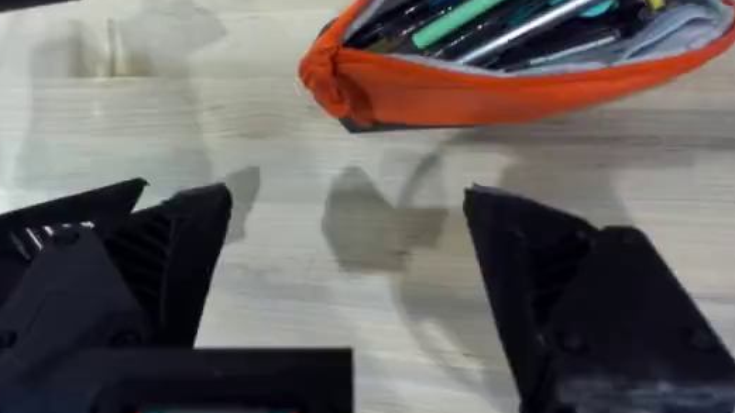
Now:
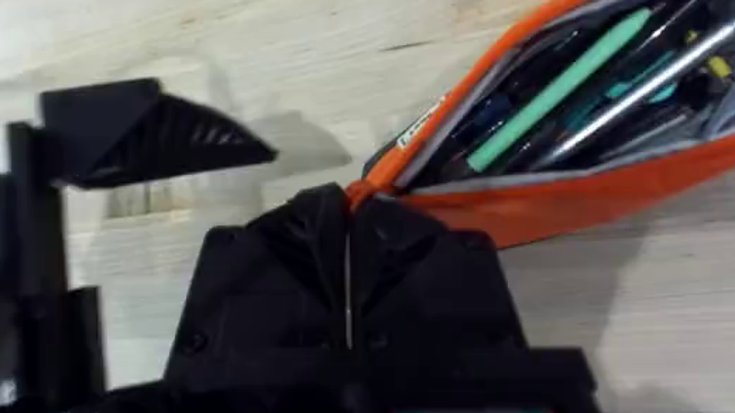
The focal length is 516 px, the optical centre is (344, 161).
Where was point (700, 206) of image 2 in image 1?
[621, 124]
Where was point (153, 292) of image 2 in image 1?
[112, 152]
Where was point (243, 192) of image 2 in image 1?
[208, 65]
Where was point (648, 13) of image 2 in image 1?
out of view
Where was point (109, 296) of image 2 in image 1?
[69, 151]
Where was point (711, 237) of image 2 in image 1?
[624, 152]
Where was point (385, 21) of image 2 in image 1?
out of view
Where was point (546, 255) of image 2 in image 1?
[480, 154]
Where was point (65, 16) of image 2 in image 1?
out of view
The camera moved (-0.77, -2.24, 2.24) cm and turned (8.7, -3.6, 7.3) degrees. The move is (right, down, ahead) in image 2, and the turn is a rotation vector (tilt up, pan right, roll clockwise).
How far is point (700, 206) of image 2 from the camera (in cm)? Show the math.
Same point in image 1: (621, 124)
Lens distortion: small
Without the rotation = (621, 124) rotated by (-8.7, 3.6, -7.3) degrees = (661, 164)
Parallax in y = 164 - 206 = -42 px
Pixels from centre = 164 - 161 = 3 px
Depth = (focal length * move down - pixels from centre * move ahead) / parallax = (516 * (-2.24) - 3 * 2.24) / (-42) = (-1155.84 - 6.72) / (-42) = -1162.56 / (-42) = 27.7 cm
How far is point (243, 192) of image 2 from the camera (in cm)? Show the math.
Same point in image 1: (208, 65)
Lens distortion: small
Without the rotation = (208, 65) rotated by (-8.7, 3.6, -7.3) degrees = (238, 160)
Parallax in y = 160 - 192 = -32 px
Pixels from centre = 160 - 161 = -1 px
Depth = (focal length * move down - pixels from centre * move ahead) / parallax = (516 * (-2.24) - (-1) * 2.24) / (-32) = (-1155.84 - (-2.24)) / (-32) = -1153.6 / (-32) = 36.0 cm
